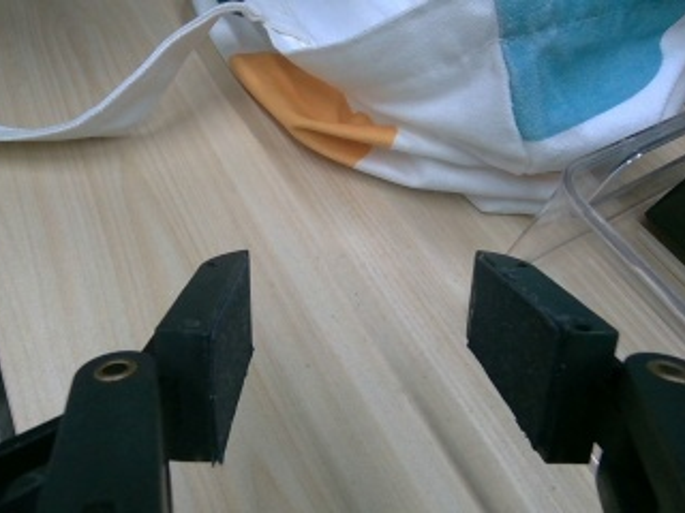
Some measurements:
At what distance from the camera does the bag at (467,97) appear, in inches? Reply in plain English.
Estimated at 7.0 inches.
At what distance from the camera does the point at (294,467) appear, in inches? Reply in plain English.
Estimated at 6.0 inches.
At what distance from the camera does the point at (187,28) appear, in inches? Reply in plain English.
Estimated at 8.0 inches.
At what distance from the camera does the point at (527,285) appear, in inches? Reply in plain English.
Estimated at 3.4 inches.
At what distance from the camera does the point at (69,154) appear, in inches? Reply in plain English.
Estimated at 8.1 inches.
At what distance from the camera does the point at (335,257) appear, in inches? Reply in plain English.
Estimated at 7.6 inches.
